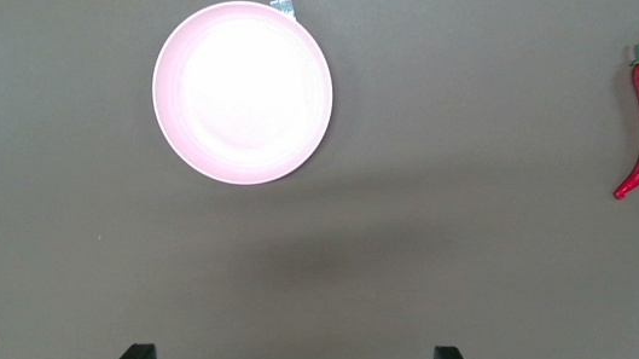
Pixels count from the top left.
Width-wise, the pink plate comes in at 19 cm.
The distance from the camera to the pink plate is 52 cm.
